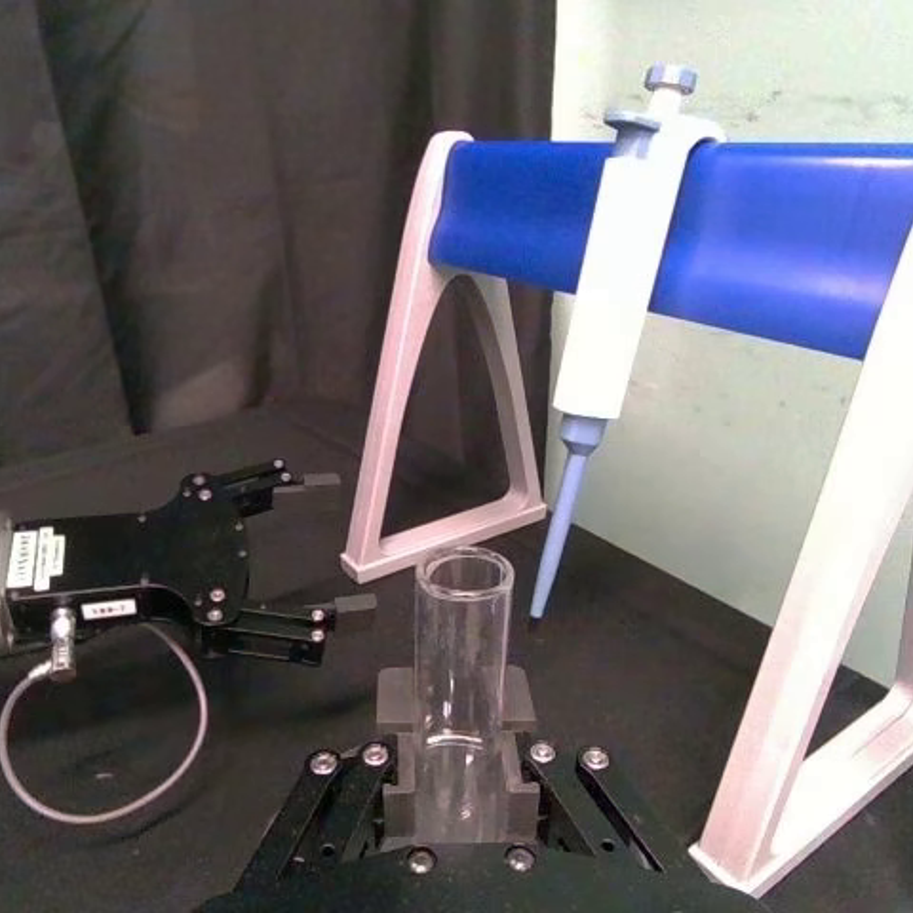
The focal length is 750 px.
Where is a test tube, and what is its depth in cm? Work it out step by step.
Pixel: (468, 641)
Endpoints: (417, 694), (501, 694)
Size in the image = 501 - 417 = 84 px
True size ~ 1.6 cm
Distance from the camera = focal length * true size / size in the image = 750 * 1.6 / 84 = 14.3 cm
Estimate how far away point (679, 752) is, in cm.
38.0
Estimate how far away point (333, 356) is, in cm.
81.3
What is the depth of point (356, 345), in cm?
81.1
